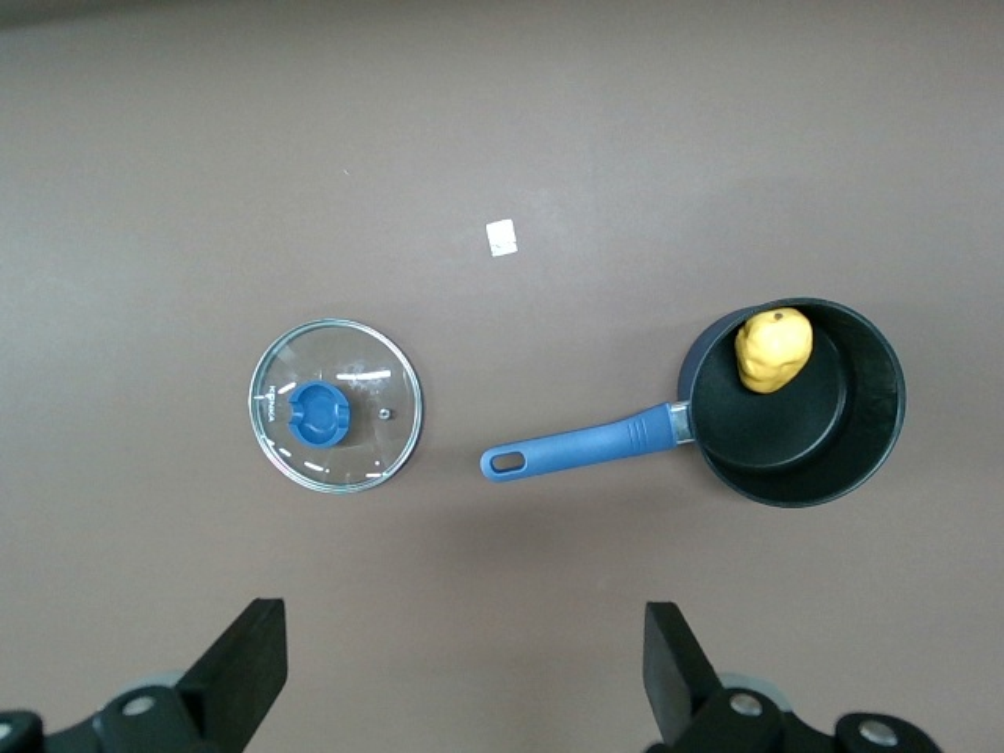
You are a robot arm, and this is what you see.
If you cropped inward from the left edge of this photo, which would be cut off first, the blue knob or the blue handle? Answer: The blue knob
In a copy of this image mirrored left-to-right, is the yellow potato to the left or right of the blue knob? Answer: Left
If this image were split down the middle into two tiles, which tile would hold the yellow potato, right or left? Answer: Right
